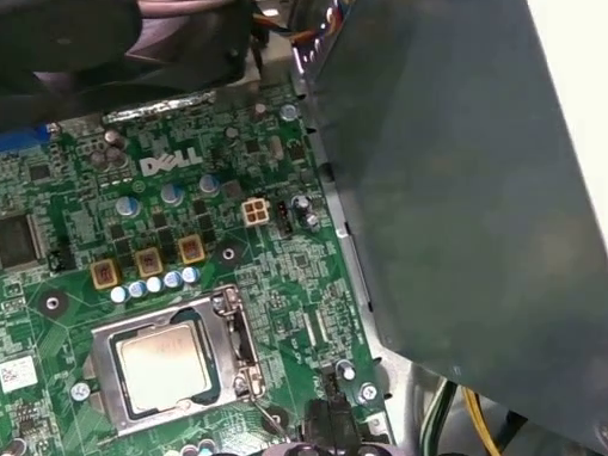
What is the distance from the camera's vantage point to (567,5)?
0.272 feet

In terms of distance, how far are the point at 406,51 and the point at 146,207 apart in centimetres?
13.0

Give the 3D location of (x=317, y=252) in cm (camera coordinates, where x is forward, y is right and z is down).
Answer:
(21.6, 0.6, 1.1)

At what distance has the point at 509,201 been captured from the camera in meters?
0.103

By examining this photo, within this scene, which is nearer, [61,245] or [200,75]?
[200,75]

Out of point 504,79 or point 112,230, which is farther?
point 112,230

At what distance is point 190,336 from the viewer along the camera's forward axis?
198 mm

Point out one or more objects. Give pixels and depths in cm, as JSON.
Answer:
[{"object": "fan", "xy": [72, 13], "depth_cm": 10.2}]

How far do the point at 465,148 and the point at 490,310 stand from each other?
0.043m

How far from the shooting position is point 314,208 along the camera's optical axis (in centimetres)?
21.7

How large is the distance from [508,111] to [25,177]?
7.44 inches

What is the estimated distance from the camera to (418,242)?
155 mm

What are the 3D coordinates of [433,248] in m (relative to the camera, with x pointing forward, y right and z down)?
(0.146, 0.040, 0.006)

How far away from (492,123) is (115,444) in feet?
0.617

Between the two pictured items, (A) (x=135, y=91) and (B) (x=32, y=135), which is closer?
(A) (x=135, y=91)

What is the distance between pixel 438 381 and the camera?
0.227 metres

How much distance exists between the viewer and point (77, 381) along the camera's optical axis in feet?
0.637

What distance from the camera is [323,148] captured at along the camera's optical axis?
0.230 m
